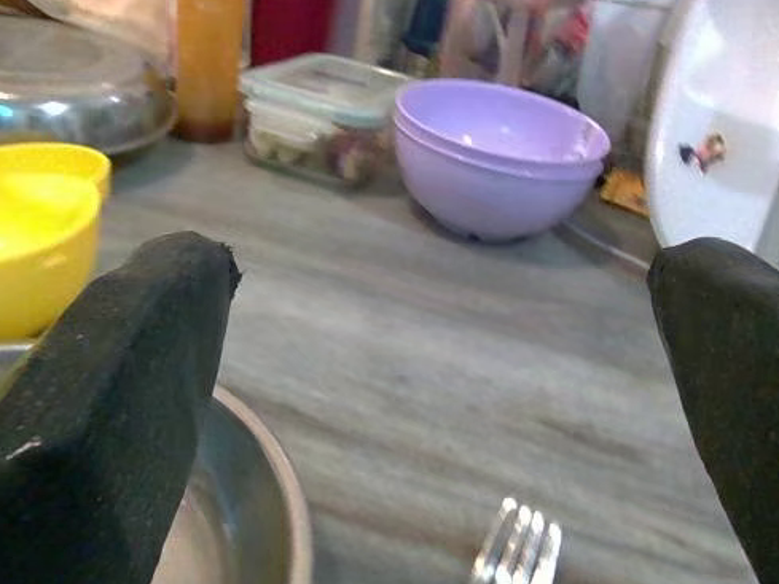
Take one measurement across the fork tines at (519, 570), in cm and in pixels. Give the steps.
True size ~ 2.6 cm
Opposite edges: (477, 556), (555, 582)
Apparent size = sqrt((555 - 477)**2 + (582 - 556)**2) = 82 px
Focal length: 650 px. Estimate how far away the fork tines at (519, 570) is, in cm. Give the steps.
Depth = focal length * true size / apparent size = 650 * 2.6 / 82 = 20.6 cm
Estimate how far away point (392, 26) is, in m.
0.65
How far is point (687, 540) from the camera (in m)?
0.23
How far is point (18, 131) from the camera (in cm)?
35.9
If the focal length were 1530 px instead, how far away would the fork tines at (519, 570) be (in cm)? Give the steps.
Depth = focal length * true size / apparent size = 1530 * 2.6 / 82 = 48.5 cm
